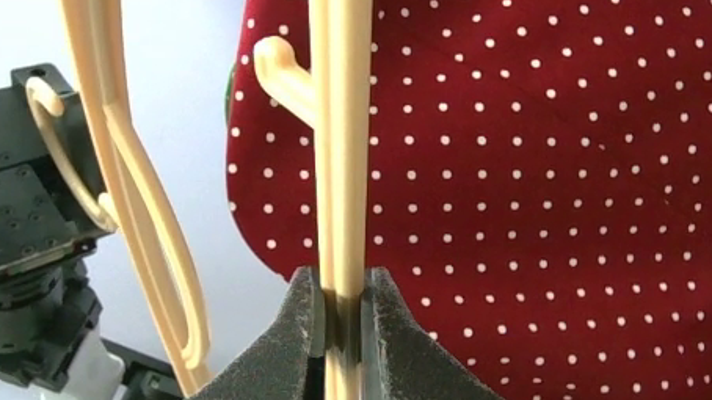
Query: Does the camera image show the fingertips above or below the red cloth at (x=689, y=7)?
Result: below
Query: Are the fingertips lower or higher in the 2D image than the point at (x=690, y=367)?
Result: higher
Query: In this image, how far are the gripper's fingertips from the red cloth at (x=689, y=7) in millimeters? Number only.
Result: 177
